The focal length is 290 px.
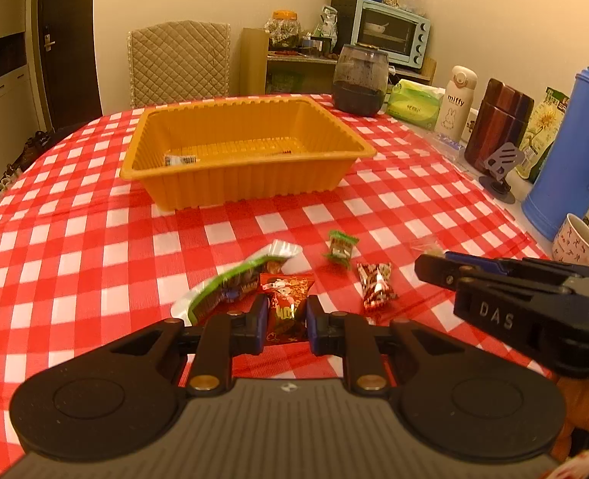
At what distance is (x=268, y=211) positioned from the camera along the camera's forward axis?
0.318 m

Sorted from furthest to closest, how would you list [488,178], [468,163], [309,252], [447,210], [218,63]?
[218,63], [468,163], [488,178], [447,210], [309,252]

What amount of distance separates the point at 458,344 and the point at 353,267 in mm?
199

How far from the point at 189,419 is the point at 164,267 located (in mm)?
221

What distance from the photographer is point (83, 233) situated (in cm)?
25.7

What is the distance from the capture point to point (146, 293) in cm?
22.1

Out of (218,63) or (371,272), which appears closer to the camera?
(371,272)

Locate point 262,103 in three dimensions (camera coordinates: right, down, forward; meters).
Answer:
(-0.051, -0.218, 0.421)

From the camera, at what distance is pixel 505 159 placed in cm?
40.8

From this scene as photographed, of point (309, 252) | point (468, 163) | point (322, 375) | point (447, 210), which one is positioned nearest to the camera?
point (322, 375)

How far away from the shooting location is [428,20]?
3.359 feet

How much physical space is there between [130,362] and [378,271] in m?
0.223

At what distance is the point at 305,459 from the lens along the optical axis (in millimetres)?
40

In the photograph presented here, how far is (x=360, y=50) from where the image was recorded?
52.0 centimetres

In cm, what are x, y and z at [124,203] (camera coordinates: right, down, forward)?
(-20.5, -4.2, 29.8)

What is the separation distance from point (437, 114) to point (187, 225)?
2.127 ft

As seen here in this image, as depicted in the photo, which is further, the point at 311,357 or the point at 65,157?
the point at 65,157

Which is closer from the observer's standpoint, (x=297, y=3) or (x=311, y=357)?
(x=311, y=357)

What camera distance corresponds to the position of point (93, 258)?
23.6cm

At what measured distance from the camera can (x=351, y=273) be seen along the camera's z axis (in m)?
0.267

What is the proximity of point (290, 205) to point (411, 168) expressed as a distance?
0.243 metres

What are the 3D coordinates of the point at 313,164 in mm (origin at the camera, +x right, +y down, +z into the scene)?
(21, -83, 307)

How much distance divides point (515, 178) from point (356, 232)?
21.10 inches
